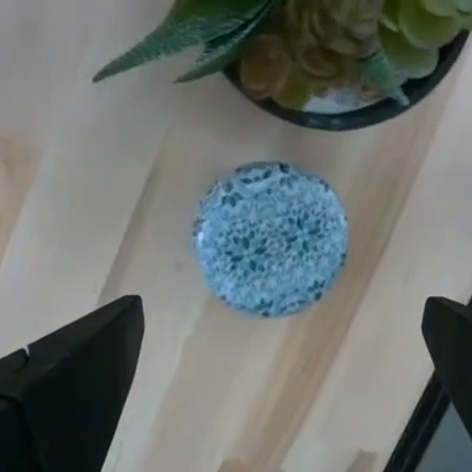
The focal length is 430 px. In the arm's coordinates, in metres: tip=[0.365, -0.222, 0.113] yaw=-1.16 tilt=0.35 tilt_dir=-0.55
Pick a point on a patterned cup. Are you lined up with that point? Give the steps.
Patterned cup: at (272, 236)
Spot straight below the gripper: (233, 269)
Gap right in the picture ≈ 0.014 m
Gap up in the picture ≈ 0.012 m
Picture right, in the arm's axes = (cos(yaw), sin(yaw)) = (cos(-1.16), sin(-1.16)) = (0.399, -0.917)
Picture up, in the arm's axes = (-sin(yaw), cos(yaw)) = (0.917, 0.399)
Move = gap right × picture right + gap up × picture up = 0.014 × (0.399, -0.917) + 0.012 × (0.917, 0.399) = (0.017, -0.008) m
Target = tip + move = (0.365, -0.222) + (0.017, -0.008) = (0.382, -0.230) m
Length of the move = √(0.017² + (-0.008)²) = 0.019 m
Lined up (within 0.02 m)? 0.019 < 0.02, so yes
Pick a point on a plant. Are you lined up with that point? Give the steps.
Plant: at (341, 47)
Spot straight below the gripper: (233, 269)
Gap right in the picture ≈ 0.023 m
Gap up in the picture ≈ 0.072 m
Picture right, in the arm's axes = (cos(yaw), sin(yaw)) = (cos(-1.16), sin(-1.16)) = (0.399, -0.917)
Picture up, in the arm's axes = (-sin(yaw), cos(yaw)) = (0.917, 0.399)
Move = gap right × picture right + gap up × picture up = 0.023 × (0.399, -0.917) + 0.072 × (0.917, 0.399) = (0.075, 0.008) m
Target = tip + move = (0.365, -0.222) + (0.075, 0.008) = (0.440, -0.214) m
Length of the move = √(0.075² + 0.008²) = 0.075 m
Lined up (within 0.02 m)? 0.075 ≥ 0.02, so no
